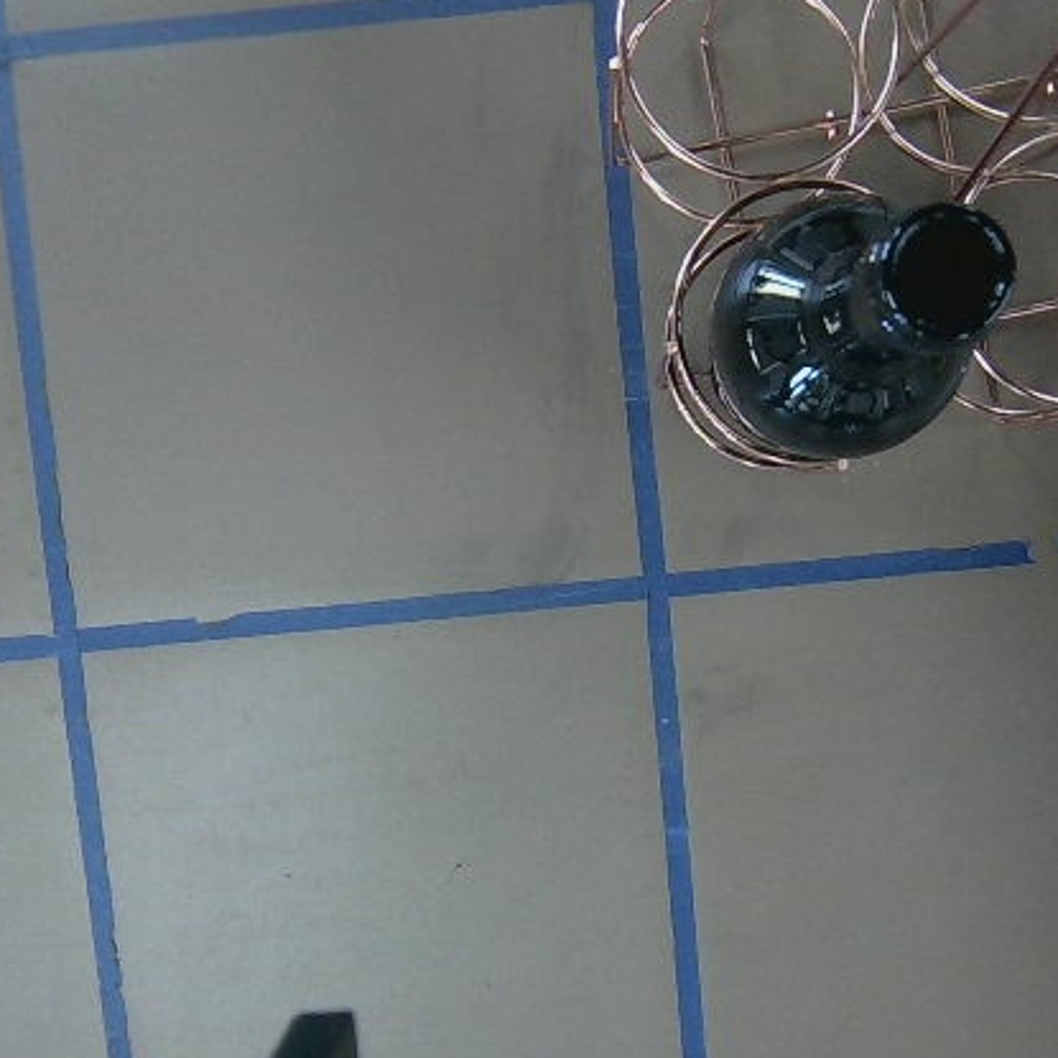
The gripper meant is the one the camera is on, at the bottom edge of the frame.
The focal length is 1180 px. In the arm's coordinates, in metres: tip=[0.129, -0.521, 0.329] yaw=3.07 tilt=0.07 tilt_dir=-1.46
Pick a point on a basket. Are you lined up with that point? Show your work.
Basket: pixel (822, 87)
Spot straight below the gripper: (665, 715)
Error right in the image ≈ 0.067 m
Error up in the image ≈ 0.252 m
Image right, in the arm's axes = (cos(yaw), sin(yaw)) = (cos(3.07), sin(3.07)) = (-0.997, 0.072)
Image up, in the arm's axes = (-sin(yaw), cos(yaw)) = (-0.072, -0.997)
Move = error right × image right + error up × image up = 0.067 × (-0.997, 0.072) + 0.252 × (-0.072, -0.997) = (-0.085, -0.246) m
Goal = tip + move = (0.129, -0.521) + (-0.085, -0.246) = (0.044, -0.767) m
Distance to move = √((-0.085)² + (-0.246)²) = 0.260 m
Lined up (within 0.02 m)? 0.260 ≥ 0.02, so no
